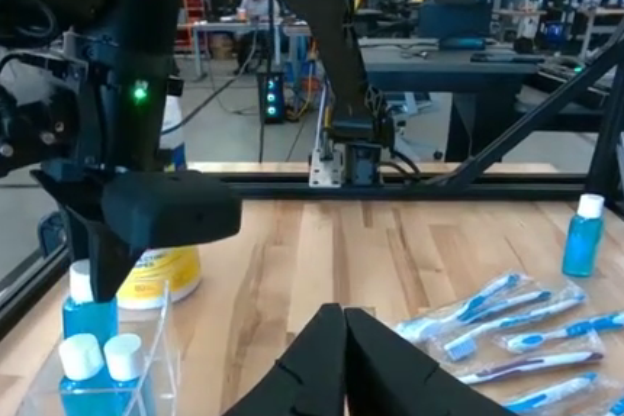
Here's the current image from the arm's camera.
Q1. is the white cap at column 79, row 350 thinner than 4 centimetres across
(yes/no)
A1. Yes.

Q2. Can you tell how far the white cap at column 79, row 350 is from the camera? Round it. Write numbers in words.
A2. Thirty centimetres.

